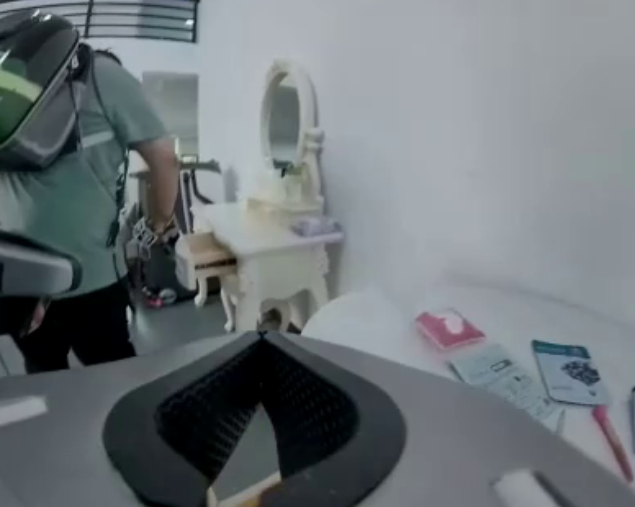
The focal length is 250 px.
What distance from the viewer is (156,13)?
1.929 meters

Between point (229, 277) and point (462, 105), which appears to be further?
point (229, 277)

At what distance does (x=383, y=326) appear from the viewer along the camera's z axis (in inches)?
17.68

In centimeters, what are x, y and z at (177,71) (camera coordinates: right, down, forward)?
(-173.0, -235.0, 232.3)

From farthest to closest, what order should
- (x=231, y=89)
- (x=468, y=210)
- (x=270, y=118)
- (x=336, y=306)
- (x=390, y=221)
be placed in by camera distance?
(x=231, y=89) → (x=270, y=118) → (x=390, y=221) → (x=468, y=210) → (x=336, y=306)

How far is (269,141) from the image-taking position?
137.4 centimetres

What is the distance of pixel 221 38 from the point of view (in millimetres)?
1675

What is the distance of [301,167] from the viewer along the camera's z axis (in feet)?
3.326

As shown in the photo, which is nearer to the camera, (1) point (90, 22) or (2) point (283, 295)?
(2) point (283, 295)

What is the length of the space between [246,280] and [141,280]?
1503mm

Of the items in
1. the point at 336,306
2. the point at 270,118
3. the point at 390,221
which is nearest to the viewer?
the point at 336,306

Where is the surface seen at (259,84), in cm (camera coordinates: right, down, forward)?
(-33.4, -106.6, 130.7)

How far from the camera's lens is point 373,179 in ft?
2.785

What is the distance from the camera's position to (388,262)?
87.2 cm

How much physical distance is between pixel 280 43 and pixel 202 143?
6.388 ft

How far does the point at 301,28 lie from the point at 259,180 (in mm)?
888

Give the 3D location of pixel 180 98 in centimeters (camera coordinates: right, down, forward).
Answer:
(-180.3, -210.1, 261.4)

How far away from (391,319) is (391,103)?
25.95 inches

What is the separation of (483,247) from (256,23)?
1816 mm

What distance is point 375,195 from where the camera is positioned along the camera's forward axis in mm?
860

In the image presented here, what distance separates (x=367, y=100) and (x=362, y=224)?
45.3 cm

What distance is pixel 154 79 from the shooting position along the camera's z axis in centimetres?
232.0

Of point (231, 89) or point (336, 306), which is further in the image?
point (231, 89)
